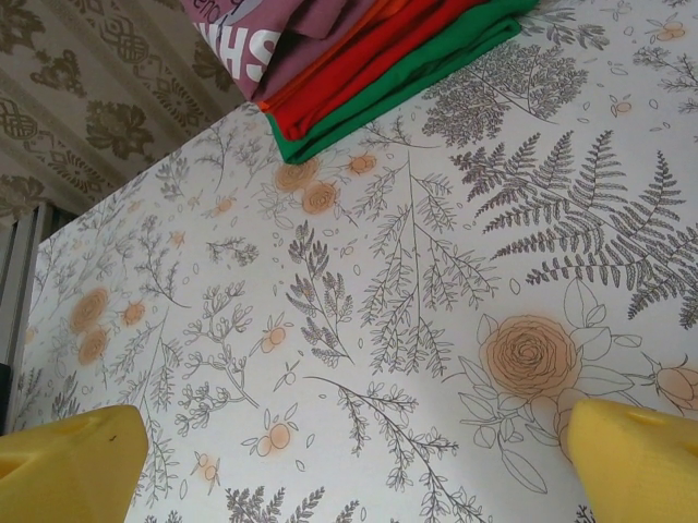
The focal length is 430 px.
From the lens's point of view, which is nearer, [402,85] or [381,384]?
[381,384]

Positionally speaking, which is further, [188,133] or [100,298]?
[188,133]

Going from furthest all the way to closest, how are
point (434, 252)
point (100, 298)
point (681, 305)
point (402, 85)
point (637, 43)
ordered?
point (100, 298), point (402, 85), point (637, 43), point (434, 252), point (681, 305)

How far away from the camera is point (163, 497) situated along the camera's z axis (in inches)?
8.90

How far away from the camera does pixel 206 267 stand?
0.312 m

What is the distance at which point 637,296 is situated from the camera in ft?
0.612

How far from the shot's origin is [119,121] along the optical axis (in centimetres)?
46.0

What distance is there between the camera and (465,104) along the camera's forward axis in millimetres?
296

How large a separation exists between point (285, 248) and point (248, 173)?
10.0 cm

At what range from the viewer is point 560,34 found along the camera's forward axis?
0.296 meters

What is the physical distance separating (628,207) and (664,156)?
37mm

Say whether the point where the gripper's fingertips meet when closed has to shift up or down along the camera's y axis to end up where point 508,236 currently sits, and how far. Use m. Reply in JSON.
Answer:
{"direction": "up", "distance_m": 0.049}

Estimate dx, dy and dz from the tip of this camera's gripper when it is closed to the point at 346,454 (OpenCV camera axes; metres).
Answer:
(-0.004, 0.056, 0.107)

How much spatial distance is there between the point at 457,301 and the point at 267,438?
12.1cm

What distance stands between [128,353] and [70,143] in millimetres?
291

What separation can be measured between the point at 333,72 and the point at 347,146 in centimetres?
5.3

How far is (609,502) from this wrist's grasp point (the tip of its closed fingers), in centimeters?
5.1

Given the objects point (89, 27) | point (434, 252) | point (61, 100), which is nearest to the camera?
point (434, 252)

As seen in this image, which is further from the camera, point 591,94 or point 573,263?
point 591,94

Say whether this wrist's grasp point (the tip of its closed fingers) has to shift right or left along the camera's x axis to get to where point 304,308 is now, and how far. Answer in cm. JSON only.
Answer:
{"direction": "left", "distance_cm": 3.0}

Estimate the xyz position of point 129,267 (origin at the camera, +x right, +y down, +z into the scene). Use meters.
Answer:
(-0.185, 0.005, 0.351)

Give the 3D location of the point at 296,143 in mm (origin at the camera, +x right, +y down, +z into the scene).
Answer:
(-42, -89, 320)

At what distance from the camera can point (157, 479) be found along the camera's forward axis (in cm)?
23.3

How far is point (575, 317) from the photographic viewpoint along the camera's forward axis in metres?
0.192

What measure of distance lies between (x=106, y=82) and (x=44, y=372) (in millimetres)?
290

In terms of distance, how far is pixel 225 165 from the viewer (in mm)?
376

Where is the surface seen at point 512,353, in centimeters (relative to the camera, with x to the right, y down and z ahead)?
(7.3, 4.2, 19.5)
